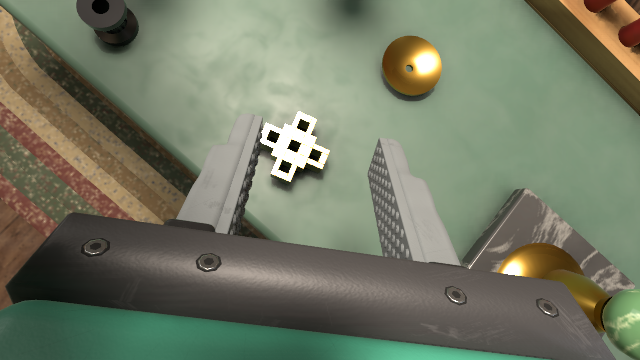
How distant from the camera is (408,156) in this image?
1.070 feet

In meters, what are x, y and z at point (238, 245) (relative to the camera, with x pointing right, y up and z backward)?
(-0.017, -0.013, -0.076)

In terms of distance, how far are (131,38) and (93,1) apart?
0.04m

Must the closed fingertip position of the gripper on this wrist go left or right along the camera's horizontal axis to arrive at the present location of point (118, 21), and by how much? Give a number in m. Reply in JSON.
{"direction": "left", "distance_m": 0.150}

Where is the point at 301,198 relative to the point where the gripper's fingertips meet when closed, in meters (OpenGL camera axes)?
(-0.015, -0.031, -0.146)

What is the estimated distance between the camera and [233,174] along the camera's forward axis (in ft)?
0.38

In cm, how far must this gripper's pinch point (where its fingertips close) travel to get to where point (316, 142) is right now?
15.3

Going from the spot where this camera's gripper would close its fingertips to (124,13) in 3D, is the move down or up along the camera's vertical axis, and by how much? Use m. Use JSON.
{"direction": "up", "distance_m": 0.111}

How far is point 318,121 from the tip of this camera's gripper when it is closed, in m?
0.16

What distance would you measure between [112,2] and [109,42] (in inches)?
1.33

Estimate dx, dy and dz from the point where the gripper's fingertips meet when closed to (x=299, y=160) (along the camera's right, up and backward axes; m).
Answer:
(-0.015, 0.000, -0.125)

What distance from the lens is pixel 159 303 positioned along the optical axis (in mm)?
62

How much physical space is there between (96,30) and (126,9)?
36 mm

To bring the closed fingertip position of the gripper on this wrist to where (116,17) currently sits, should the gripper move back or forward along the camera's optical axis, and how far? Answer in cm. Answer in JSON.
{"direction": "forward", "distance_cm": 11.2}

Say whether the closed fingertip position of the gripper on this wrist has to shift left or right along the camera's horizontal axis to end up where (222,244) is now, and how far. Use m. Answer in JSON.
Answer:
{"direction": "left", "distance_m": 0.019}

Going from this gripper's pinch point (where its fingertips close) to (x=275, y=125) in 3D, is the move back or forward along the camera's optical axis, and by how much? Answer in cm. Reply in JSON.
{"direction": "forward", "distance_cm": 14.9}

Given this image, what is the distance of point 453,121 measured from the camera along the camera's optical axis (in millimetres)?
335

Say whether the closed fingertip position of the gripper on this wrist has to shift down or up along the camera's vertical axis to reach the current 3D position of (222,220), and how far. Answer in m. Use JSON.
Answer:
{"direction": "down", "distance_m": 0.026}

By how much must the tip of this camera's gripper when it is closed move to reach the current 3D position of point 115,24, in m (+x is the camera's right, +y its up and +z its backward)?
(-0.153, 0.102, -0.112)

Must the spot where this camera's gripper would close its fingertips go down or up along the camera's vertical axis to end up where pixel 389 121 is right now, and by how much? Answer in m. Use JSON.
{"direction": "up", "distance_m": 0.037}
